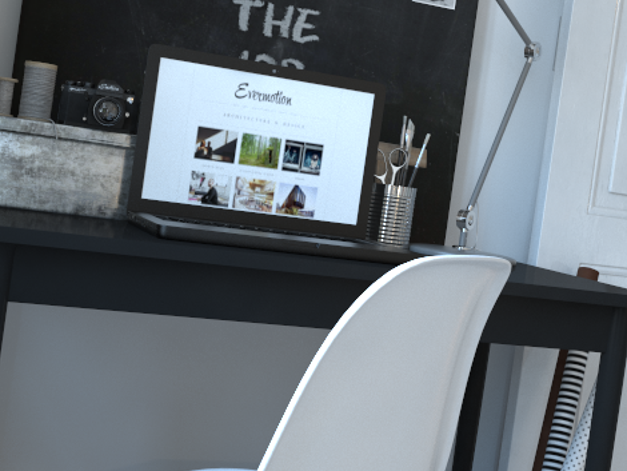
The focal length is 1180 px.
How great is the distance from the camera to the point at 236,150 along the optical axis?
2.14 m

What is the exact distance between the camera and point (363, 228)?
7.29 feet

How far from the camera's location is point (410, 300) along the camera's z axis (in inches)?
49.1

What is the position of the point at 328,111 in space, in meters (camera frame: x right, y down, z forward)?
(0.03, -0.23, 2.18)

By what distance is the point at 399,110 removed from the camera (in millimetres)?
2573

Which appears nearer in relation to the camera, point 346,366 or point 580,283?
point 346,366

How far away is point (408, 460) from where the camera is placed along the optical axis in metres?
1.36

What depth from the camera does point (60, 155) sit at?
6.77 ft

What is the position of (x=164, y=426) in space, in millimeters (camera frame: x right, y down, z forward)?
(-310, 401, 2544)

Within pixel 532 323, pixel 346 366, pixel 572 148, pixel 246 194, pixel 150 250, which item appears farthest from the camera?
pixel 572 148

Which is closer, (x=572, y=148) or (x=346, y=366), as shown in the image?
(x=346, y=366)

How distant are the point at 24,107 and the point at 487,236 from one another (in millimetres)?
1110

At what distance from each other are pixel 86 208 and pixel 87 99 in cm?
19

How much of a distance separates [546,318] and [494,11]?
3.16ft

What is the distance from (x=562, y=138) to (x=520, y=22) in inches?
12.6

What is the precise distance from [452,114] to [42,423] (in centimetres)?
108

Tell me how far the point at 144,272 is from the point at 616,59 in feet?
4.42

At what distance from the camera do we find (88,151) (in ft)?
6.81

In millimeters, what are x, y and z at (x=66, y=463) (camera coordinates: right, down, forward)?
(-501, 464, 2488)

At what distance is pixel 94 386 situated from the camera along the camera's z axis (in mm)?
2491

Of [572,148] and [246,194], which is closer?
[246,194]

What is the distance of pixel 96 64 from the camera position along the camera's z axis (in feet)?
7.79

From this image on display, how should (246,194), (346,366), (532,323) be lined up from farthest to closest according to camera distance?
1. (246,194)
2. (532,323)
3. (346,366)
